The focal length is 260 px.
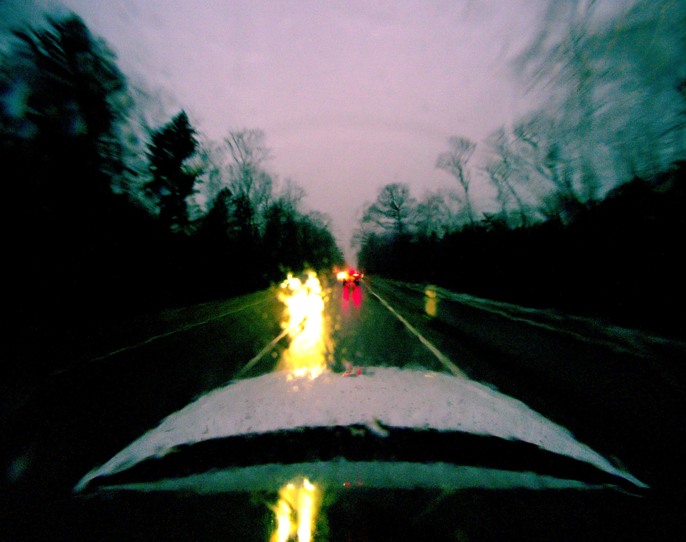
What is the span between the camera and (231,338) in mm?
6068

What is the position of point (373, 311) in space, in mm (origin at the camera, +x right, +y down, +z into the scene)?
(958, 1538, 9448)

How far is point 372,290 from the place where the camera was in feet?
64.5

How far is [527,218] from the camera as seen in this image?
4242 centimetres

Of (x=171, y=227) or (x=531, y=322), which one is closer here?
(x=531, y=322)

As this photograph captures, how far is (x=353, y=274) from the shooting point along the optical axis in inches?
1026

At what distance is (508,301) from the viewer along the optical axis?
1360 cm

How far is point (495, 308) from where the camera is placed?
10.5 metres

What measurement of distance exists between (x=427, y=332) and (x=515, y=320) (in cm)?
373

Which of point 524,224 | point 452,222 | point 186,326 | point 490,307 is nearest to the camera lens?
point 186,326

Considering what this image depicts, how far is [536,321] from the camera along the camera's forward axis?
26.1 feet

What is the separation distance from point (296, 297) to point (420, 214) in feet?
49.8

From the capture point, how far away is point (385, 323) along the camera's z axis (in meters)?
7.40

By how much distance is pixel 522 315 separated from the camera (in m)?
9.37

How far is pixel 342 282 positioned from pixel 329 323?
18.5 metres

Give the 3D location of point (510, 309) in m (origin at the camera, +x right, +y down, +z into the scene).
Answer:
(6.81, 1.65, 10.74)

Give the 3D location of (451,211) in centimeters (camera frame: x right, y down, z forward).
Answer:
(918, -510, 2268)

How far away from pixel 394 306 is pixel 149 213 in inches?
565

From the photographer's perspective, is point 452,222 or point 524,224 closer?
point 452,222

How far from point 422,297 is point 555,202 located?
1542 cm

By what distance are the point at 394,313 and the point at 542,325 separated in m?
4.35

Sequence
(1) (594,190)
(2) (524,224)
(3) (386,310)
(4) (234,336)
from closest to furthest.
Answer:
(4) (234,336) → (3) (386,310) → (1) (594,190) → (2) (524,224)

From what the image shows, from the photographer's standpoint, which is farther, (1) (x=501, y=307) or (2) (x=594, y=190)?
(2) (x=594, y=190)
